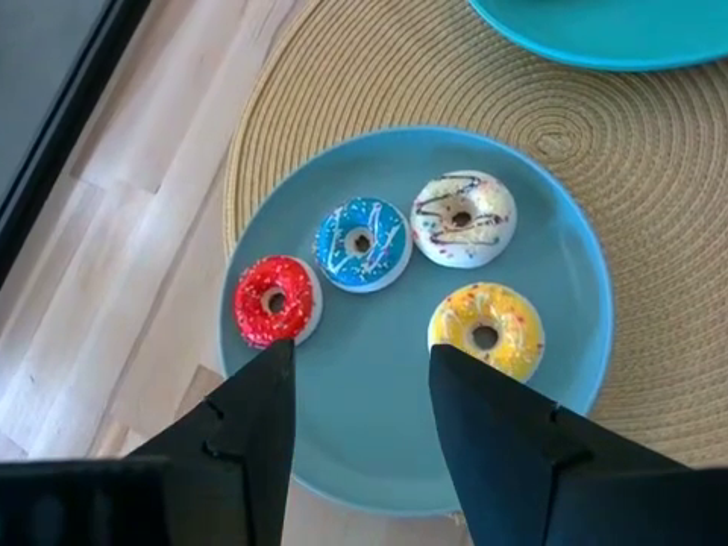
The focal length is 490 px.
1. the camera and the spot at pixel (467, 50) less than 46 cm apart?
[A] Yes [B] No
[A] Yes
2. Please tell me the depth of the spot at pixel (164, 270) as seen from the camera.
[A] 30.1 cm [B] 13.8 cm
[A] 30.1 cm
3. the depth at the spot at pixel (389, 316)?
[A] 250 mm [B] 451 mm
[A] 250 mm
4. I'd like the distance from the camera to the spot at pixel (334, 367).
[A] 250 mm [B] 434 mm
[A] 250 mm
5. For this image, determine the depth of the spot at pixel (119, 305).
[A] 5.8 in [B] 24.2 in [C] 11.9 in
[C] 11.9 in
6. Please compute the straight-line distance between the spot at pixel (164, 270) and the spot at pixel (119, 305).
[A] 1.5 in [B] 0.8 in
[A] 1.5 in
